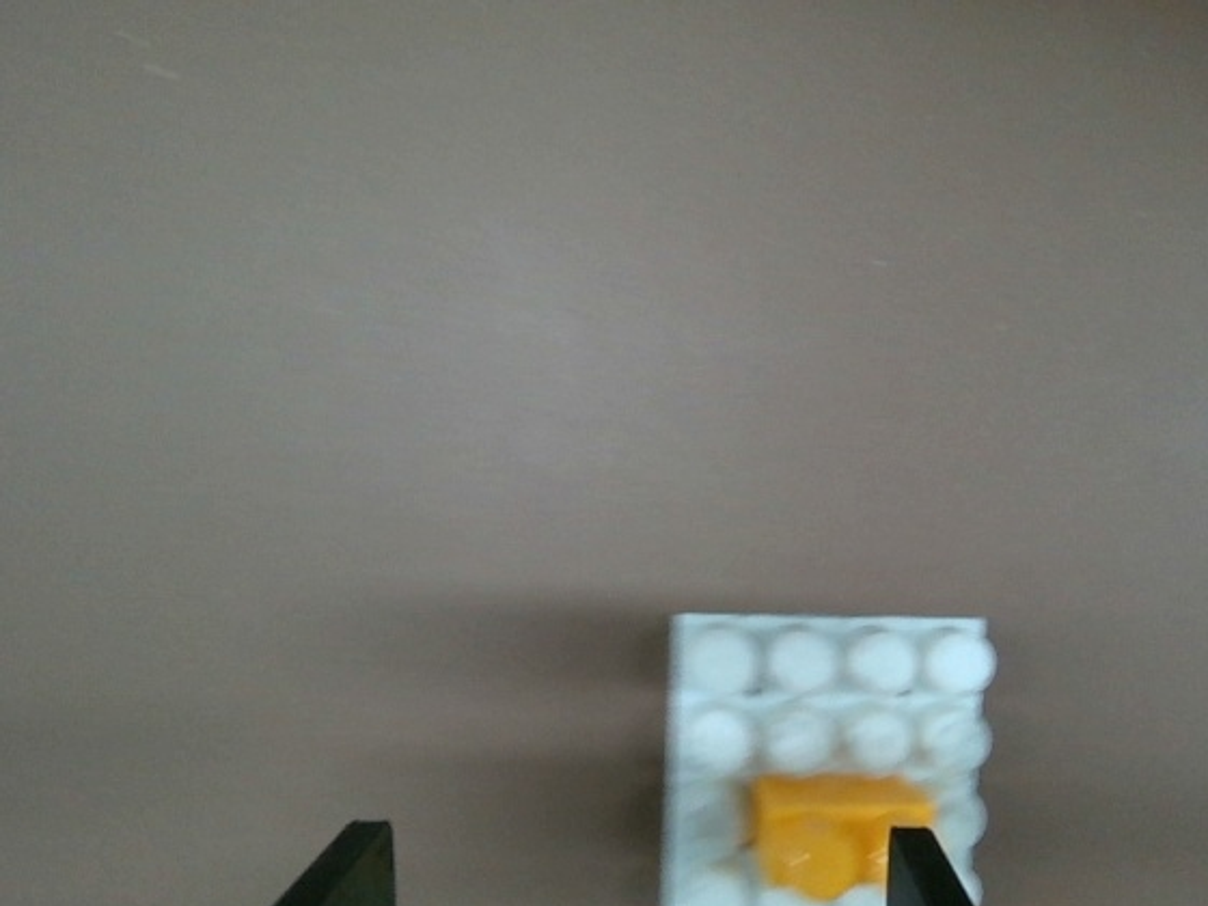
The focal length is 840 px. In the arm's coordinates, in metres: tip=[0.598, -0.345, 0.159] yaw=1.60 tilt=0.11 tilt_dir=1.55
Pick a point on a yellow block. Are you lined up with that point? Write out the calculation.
Yellow block: pixel (822, 829)
Going straight down, the gripper lands at: (624, 643)
Error right in the picture ≈ 0.068 m
Error up in the picture ≈ -0.060 m
Picture right, in the arm's axes = (cos(yaw), sin(yaw)) = (cos(1.60), sin(1.60)) = (-0.029, 1.000)
Picture up, in the arm's axes = (-sin(yaw), cos(yaw)) = (-1.000, -0.029)
Move = error right · picture right + error up · picture up = 0.068 · (-0.029, 1.000) + (-0.060) · (-1.000, -0.029) = (0.058, 0.070) m
Goal = tip + move = (0.598, -0.345) + (0.058, 0.070) = (0.656, -0.275) m
Distance to move = √(0.058² + 0.070²) = 0.091 m
Lined up (within 0.02 m)? 0.091 ≥ 0.02, so no
